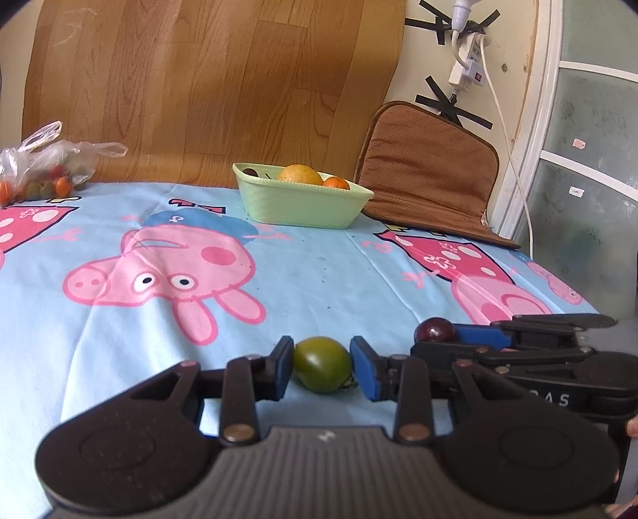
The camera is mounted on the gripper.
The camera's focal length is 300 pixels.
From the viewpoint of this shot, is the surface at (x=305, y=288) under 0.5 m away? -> yes
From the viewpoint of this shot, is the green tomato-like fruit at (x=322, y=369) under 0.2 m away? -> yes
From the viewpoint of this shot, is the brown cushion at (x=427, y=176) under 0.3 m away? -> no
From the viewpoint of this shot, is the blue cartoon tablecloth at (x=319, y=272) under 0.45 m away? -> yes
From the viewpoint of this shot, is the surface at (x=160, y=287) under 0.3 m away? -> yes
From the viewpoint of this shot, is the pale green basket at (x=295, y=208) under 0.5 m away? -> yes
